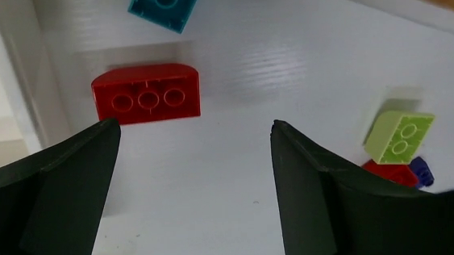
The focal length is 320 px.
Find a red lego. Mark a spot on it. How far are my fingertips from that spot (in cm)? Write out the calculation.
Where the fingertips would meet: at (189, 127), depth ≈ 14.9 cm
Red lego: at (136, 94), depth ≈ 19.4 cm
Forward = object depth - fingertip depth = 19.4 - 14.9 = 4.5 cm
Right of the fingertips ≈ -3.4 cm
Down from the fingertips ≈ -1.5 cm
Distance = √(forward² + right² + down²) = √(4.5² + (-3.4)² + (-1.5)²) = 5.8 cm
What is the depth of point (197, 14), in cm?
19.6
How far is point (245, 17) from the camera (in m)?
0.201
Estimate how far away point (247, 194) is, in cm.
28.1
